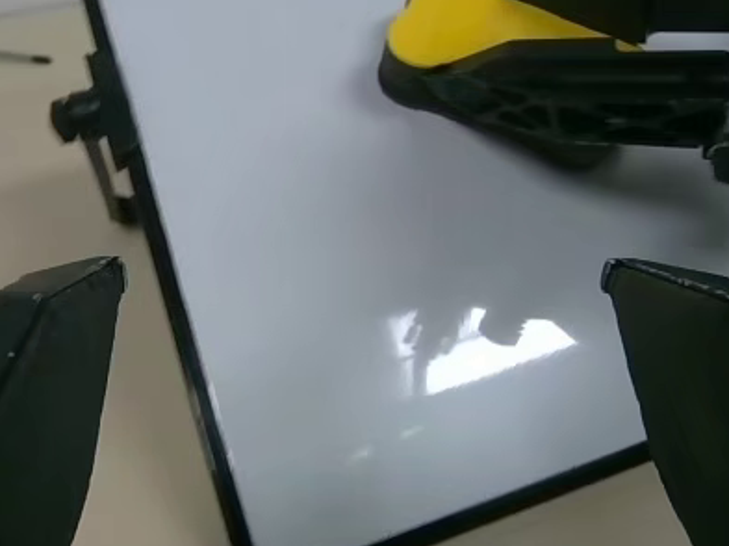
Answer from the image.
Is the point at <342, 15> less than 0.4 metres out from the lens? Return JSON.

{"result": true}

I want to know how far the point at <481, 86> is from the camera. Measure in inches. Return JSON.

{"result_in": 7.9}

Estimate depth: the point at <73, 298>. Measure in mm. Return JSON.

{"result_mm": 81}

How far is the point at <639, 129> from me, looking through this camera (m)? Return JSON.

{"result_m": 0.184}

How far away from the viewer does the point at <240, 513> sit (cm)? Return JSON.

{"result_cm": 18.8}

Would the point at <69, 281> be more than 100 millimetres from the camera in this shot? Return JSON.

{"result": false}

